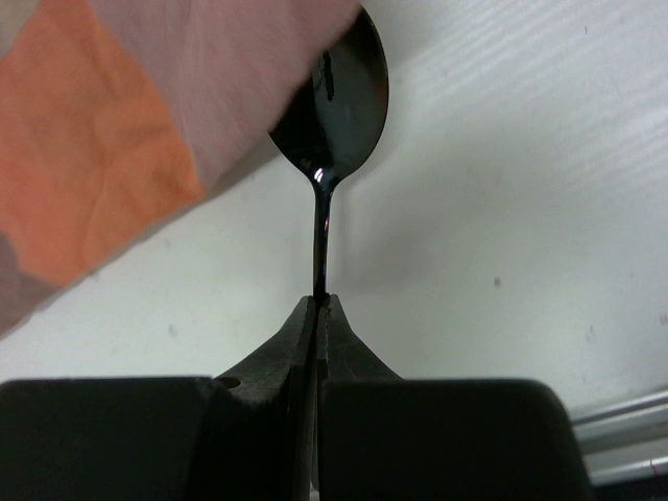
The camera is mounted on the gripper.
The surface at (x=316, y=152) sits 13.0 cm from the camera.
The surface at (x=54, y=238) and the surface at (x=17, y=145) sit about 4.0 cm from each other.
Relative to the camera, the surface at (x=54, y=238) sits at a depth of 17.7 cm.
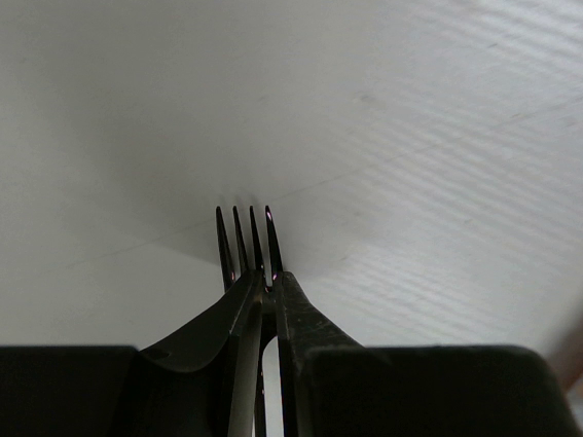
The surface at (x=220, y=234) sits 14.3 cm from the camera.
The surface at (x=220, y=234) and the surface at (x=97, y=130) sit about 5.3 cm from each other.
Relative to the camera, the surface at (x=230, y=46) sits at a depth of 11.8 cm.
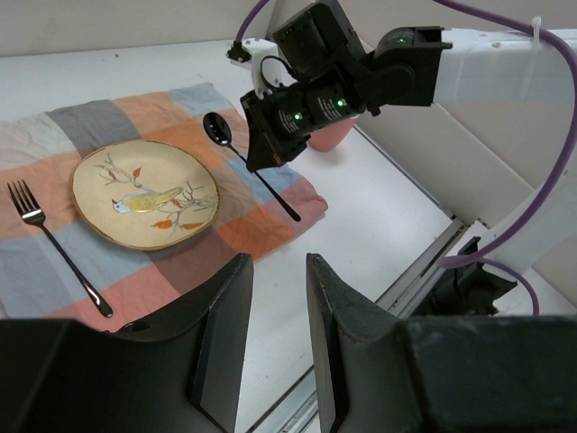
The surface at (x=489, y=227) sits 79.9 cm from the camera.
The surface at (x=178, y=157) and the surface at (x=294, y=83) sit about 25.1 cm from each other.
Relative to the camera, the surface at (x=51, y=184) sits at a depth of 45.7 cm.
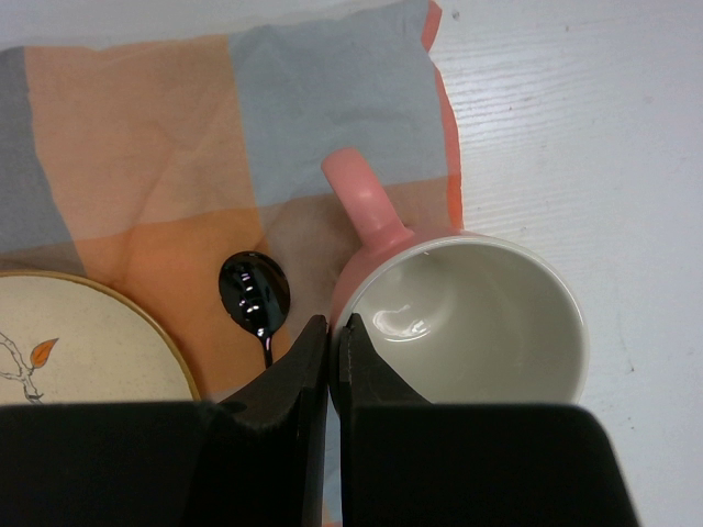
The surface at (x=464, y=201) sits 24.6 cm from the camera.
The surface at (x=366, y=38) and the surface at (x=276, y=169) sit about 7.7 cm from each other.
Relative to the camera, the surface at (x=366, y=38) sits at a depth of 20.9 cm.
